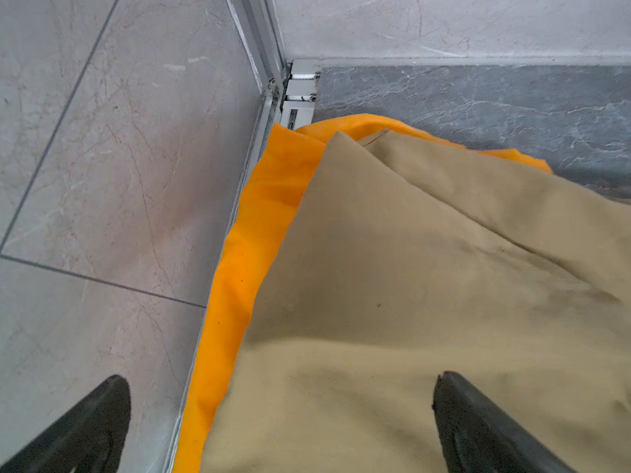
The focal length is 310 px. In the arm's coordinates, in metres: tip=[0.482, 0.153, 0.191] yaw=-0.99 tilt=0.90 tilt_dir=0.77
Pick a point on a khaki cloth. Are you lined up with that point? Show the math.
Khaki cloth: at (451, 260)
Where the gripper would land if it went straight down: (314, 386)
Error right in the picture ≈ 0.077 m
Error up in the picture ≈ 0.057 m
Picture right, in the arm's axes = (cos(yaw), sin(yaw)) = (cos(-0.99), sin(-0.99)) = (0.549, -0.836)
Picture up, in the arm's axes = (-sin(yaw), cos(yaw)) = (0.836, 0.549)
Move = error right × picture right + error up × picture up = 0.077 × (0.549, -0.836) + 0.057 × (0.836, 0.549) = (0.090, -0.033) m
Goal = tip + move = (0.482, 0.153) + (0.090, -0.033) = (0.572, 0.120) m
Length of the move = √(0.090² + (-0.033)²) = 0.096 m
Lined up (within 0.02 m)? 0.096 ≥ 0.02, so no
